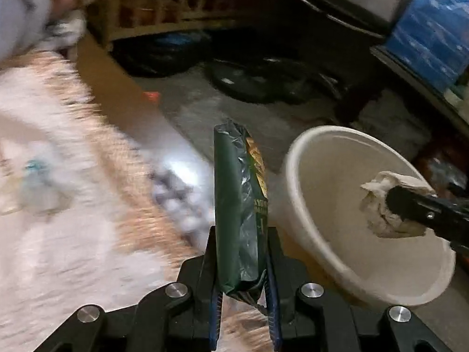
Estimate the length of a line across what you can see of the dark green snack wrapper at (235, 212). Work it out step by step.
Real size ≈ 1.8 cm
Endpoints: (215, 212), (267, 212)
Size in the image = 267 - 215 = 52 px
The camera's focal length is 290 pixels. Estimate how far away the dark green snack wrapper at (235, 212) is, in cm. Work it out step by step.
Depth = focal length * real size / size in the image = 290 * 1.8 / 52 = 10.0 cm
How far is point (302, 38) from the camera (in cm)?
129.9
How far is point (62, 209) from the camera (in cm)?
20.4
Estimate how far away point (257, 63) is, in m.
1.332
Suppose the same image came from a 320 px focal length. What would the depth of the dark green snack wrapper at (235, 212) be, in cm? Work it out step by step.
Depth = focal length * real size / size in the image = 320 * 1.8 / 52 = 11.1 cm
